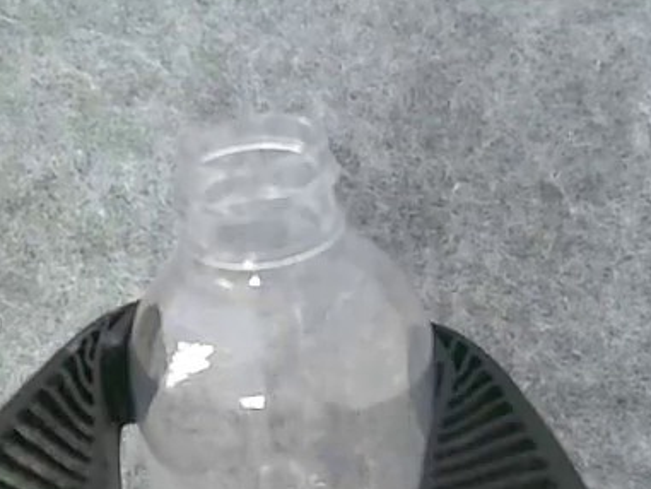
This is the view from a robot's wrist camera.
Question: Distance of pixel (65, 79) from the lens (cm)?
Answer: 22.0

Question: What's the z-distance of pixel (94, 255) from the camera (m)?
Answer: 0.211

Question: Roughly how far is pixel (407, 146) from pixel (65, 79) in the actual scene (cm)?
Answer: 10.1

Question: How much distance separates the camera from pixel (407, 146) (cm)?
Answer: 21.6

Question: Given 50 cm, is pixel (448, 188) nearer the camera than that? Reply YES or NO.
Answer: YES.

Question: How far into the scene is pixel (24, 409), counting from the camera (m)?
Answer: 0.105

